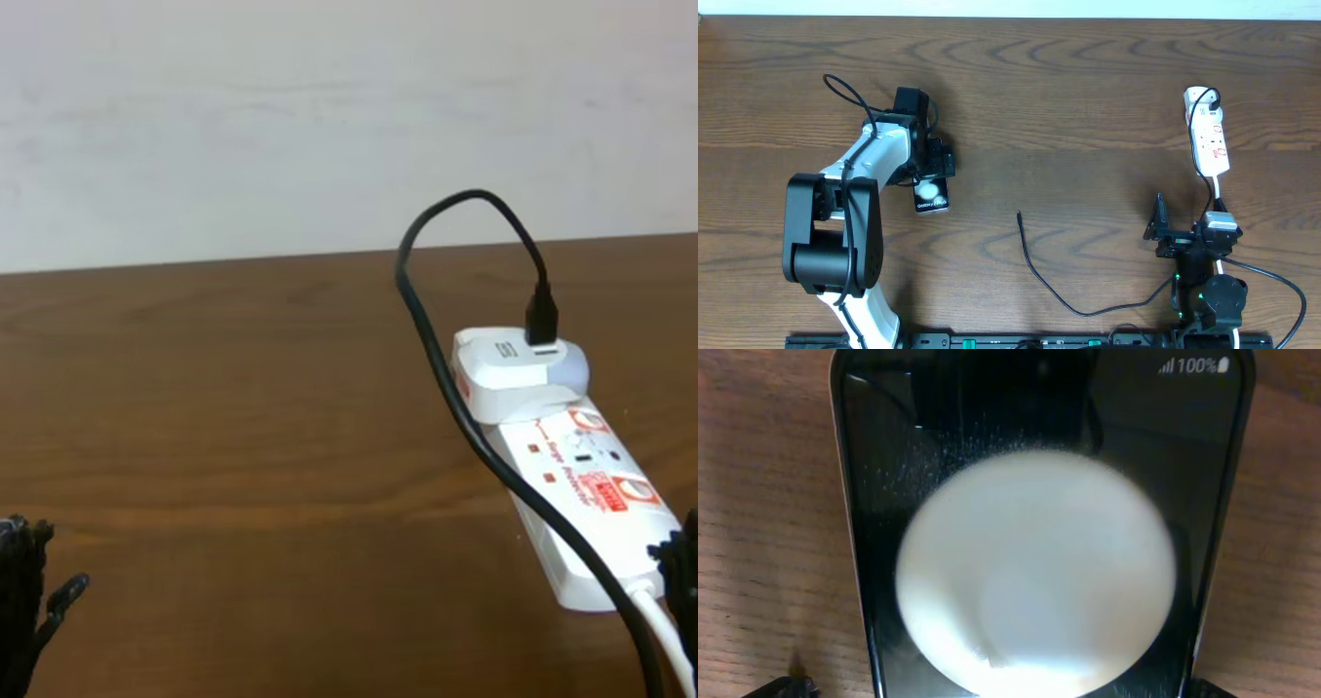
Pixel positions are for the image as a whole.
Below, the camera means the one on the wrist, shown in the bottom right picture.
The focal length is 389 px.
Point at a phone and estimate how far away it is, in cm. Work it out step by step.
Location: (1037, 589)
Endpoints: (855, 563), (1214, 563)
Span in the image = 1214 - 855 = 359 px
Actual span ≈ 7.6 cm
Distance from the camera = focal length * actual span / span in the image = 389 * 7.6 / 359 = 8.2 cm
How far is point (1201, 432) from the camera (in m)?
0.072
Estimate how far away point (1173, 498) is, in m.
0.077
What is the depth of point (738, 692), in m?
0.096
